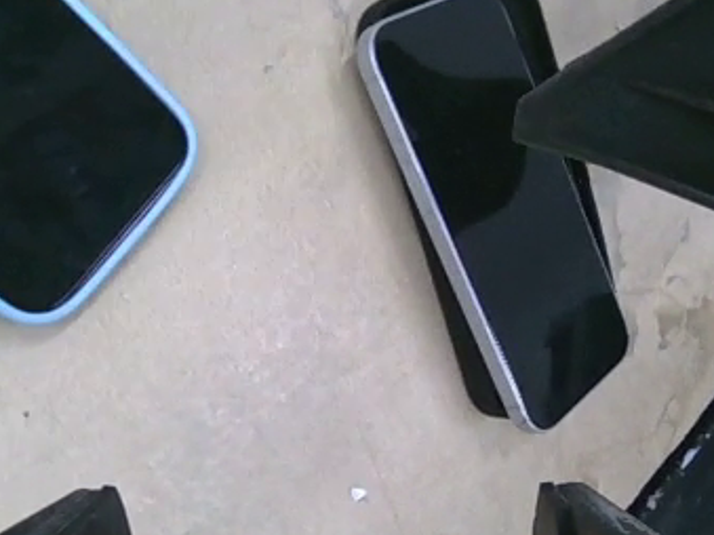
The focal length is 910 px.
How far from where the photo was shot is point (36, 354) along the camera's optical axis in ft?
0.80

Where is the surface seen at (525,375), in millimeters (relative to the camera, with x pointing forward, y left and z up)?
(312, -59, -38)

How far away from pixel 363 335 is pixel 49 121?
0.389 ft

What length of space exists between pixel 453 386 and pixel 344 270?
2.39 inches

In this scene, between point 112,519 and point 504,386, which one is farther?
point 504,386

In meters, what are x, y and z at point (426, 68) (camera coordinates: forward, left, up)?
(0.299, -0.023, 0.064)

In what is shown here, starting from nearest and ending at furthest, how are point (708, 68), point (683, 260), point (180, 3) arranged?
1. point (708, 68)
2. point (180, 3)
3. point (683, 260)

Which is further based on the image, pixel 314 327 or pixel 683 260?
pixel 683 260

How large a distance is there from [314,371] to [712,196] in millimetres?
131

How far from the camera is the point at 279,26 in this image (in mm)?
289

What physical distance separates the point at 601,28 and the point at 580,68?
13.4cm

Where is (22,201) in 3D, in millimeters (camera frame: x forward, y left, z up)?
(234, 85, 16)

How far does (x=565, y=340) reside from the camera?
1.061 feet

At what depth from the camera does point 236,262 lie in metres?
0.28

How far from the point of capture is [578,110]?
247 mm

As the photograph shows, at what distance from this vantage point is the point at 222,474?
0.891 feet

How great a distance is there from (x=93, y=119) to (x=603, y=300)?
0.632 feet

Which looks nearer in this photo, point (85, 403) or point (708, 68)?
point (708, 68)

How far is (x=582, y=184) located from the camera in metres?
0.34

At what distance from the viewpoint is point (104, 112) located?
0.25 meters

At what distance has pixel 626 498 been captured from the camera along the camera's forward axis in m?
0.37

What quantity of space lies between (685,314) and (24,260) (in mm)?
277

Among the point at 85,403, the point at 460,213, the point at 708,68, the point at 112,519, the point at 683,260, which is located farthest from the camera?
the point at 683,260
